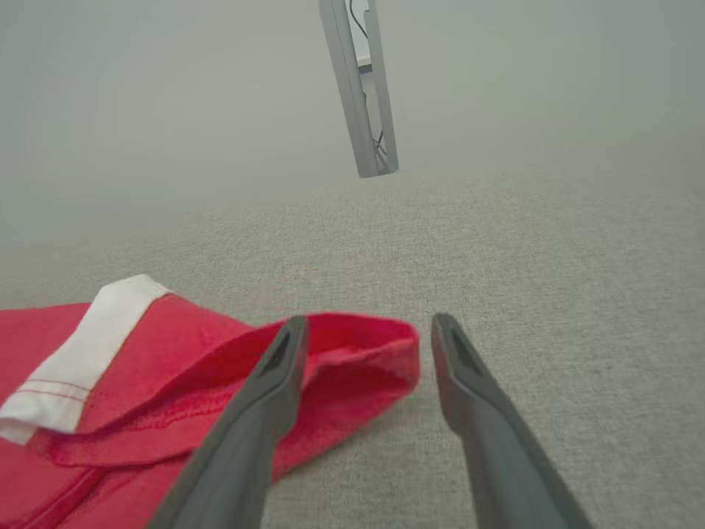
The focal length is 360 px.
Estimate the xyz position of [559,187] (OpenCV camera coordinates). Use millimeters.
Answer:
(141, -52, 246)

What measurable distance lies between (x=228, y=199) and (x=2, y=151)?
15.75 inches

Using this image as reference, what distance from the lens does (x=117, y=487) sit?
12.1cm

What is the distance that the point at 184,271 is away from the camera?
25.6 centimetres

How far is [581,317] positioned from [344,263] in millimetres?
129

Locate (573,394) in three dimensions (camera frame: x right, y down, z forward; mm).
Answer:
(81, 48, 126)

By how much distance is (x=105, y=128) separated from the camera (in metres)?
0.62

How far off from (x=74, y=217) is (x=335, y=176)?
520 millimetres

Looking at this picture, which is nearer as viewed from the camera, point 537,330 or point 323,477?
point 323,477

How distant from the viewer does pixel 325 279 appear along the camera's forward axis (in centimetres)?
21.4

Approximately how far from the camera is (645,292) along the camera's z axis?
158 millimetres

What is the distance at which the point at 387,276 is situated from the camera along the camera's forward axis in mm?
204

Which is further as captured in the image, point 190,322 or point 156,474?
point 190,322

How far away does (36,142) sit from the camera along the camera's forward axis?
2.089 feet

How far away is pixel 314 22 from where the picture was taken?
1.704ft

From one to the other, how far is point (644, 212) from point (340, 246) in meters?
0.18

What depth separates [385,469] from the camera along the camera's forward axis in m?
0.12

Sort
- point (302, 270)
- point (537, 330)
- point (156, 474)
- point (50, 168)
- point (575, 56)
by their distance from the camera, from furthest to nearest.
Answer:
point (50, 168) > point (575, 56) > point (302, 270) > point (537, 330) > point (156, 474)

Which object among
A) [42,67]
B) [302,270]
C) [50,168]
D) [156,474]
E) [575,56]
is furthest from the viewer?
[50,168]

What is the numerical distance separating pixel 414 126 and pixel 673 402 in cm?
54.8

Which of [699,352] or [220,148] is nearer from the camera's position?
[699,352]

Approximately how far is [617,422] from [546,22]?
0.56 m

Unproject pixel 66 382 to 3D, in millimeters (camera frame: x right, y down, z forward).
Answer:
(-106, 44, 132)
